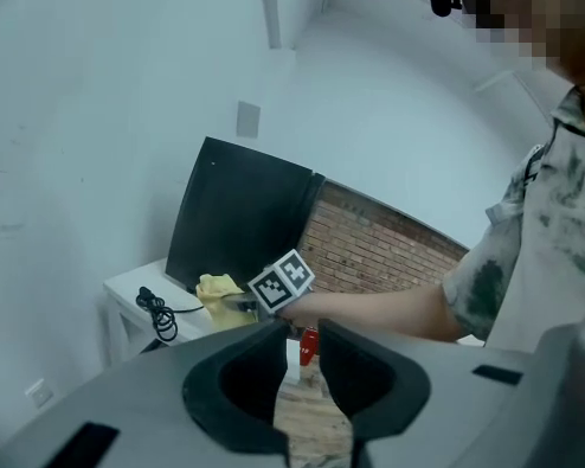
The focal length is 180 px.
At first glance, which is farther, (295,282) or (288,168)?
(288,168)

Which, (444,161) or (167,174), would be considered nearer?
(167,174)

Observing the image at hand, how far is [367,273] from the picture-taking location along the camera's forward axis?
1417 mm

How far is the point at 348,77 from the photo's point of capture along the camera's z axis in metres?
1.101

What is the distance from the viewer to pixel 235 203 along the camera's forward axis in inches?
19.20

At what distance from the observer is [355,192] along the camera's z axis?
4.079 feet

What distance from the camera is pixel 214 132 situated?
85.9cm

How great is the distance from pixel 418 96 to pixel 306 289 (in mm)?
1847

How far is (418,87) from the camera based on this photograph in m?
1.085

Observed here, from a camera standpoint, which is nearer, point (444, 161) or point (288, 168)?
point (288, 168)

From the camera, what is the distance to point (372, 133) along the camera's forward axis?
1154 millimetres

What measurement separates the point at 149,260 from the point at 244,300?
66.7 centimetres

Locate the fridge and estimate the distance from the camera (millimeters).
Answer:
[237,215], 491 millimeters

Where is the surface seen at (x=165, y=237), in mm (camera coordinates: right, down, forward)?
(-618, 20, 773)

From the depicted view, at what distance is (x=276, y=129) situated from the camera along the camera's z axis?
45.27 inches

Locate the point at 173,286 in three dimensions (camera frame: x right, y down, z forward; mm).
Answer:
(-400, 177, 534)

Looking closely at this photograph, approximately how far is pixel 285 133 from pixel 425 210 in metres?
1.247

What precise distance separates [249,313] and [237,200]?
0.973ft

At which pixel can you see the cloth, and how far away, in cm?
[218,289], 36.9 cm

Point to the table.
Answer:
(127,281)
